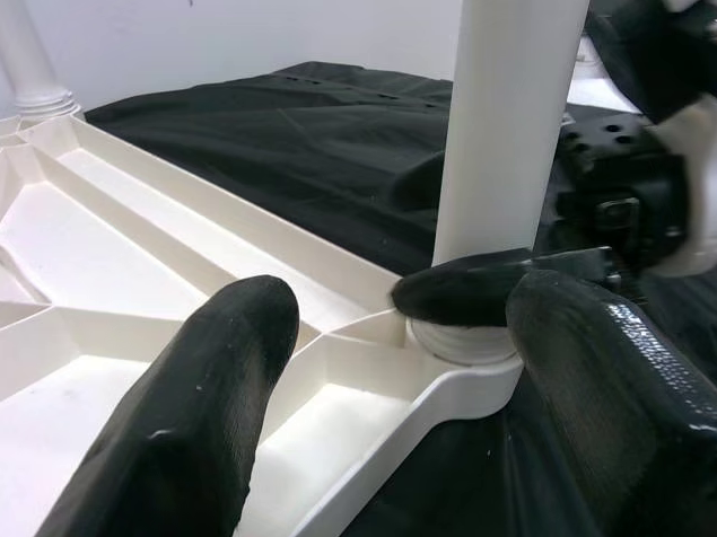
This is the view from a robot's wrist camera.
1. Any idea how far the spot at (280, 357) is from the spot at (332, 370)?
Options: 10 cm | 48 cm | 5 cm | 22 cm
10 cm
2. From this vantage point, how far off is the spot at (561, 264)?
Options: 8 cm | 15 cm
15 cm
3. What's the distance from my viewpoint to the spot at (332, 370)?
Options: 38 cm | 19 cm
19 cm
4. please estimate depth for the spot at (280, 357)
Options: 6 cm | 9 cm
9 cm
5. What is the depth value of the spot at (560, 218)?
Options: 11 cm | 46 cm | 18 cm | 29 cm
18 cm
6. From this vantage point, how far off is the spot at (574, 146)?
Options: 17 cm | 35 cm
17 cm
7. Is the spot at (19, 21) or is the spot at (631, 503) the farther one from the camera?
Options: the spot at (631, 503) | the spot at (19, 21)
the spot at (19, 21)
